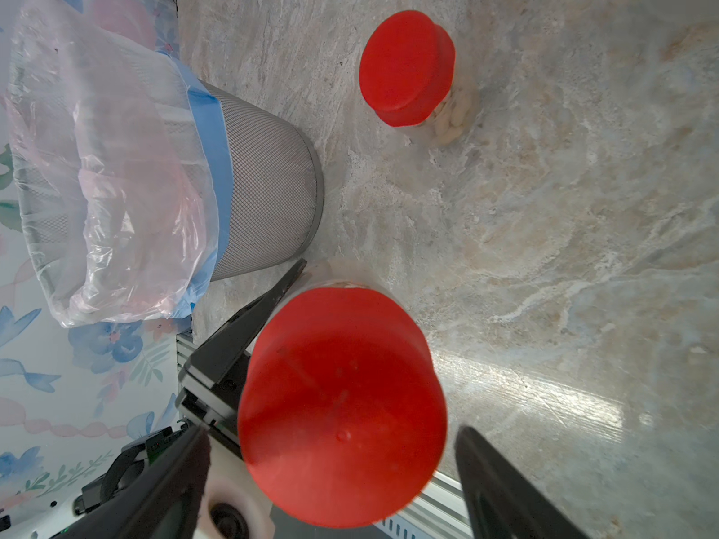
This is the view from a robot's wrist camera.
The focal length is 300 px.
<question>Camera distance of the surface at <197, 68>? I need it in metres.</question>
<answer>Approx. 0.569 metres.</answer>
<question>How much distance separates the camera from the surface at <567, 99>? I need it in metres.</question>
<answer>Approx. 0.286 metres.</answer>
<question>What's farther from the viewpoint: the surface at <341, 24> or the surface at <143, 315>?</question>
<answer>The surface at <341, 24>.</answer>
